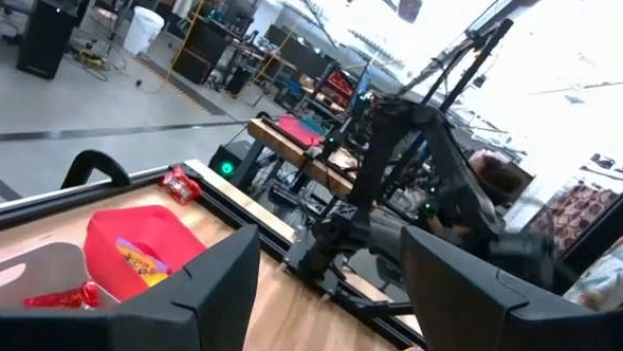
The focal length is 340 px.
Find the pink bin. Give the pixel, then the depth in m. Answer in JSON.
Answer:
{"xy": [136, 241], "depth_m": 0.509}

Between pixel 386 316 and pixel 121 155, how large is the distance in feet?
7.612

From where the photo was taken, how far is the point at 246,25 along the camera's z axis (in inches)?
194.88

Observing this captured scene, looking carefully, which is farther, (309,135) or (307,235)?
(309,135)

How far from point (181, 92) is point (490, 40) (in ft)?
13.109

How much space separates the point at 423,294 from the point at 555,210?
4.075 meters

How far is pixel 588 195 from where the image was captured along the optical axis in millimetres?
3139

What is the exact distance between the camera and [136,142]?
8.878 feet

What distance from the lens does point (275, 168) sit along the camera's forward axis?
2.936m

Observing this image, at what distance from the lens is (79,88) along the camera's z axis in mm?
2948

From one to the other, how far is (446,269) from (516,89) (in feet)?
17.296

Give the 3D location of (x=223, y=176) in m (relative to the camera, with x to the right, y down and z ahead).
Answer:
(-0.581, 0.005, 2.254)

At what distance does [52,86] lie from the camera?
2695 millimetres

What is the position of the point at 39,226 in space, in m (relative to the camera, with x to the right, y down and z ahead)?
(-0.358, 0.068, 0.436)

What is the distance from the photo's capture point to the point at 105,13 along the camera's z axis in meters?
4.310

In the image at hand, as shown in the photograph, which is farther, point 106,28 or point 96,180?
point 106,28

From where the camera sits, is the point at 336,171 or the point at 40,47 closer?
the point at 336,171

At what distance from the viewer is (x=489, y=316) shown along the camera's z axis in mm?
65
